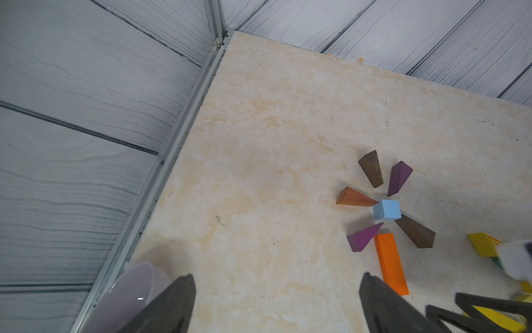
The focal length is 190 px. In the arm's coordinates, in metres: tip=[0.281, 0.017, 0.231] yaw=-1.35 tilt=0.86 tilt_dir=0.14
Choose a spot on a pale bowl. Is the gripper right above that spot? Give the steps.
Pale bowl: at (129, 291)
Going straight down, the gripper lands at: (260, 266)
Gap right in the picture ≈ -0.184 m
Gap up in the picture ≈ -0.027 m
Picture right, in the arm's axes = (cos(yaw), sin(yaw)) = (cos(-1.35), sin(-1.35)) = (0.219, -0.976)
Picture up, in the arm's axes = (-sin(yaw), cos(yaw)) = (0.976, 0.219)
Move = gap right * picture right + gap up * picture up = -0.184 * (0.219, -0.976) + (-0.027) * (0.976, 0.219) = (-0.067, 0.174) m
Goal = tip + move = (0.281, 0.017) + (-0.067, 0.174) = (0.214, 0.191) m
Distance to move = sqrt((-0.067)^2 + 0.174^2) = 0.186 m
Lined up (within 0.02 m)? 0.186 >= 0.02, so no
